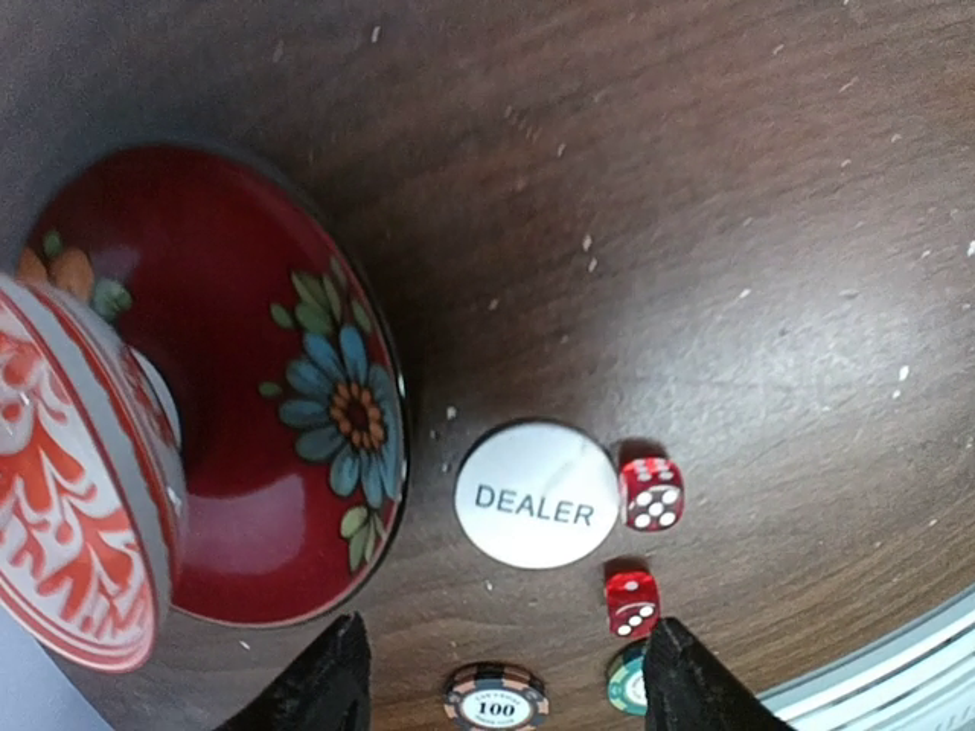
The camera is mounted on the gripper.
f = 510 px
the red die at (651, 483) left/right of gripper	right
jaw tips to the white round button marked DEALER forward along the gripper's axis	56 millimetres
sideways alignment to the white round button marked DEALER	9 millimetres right
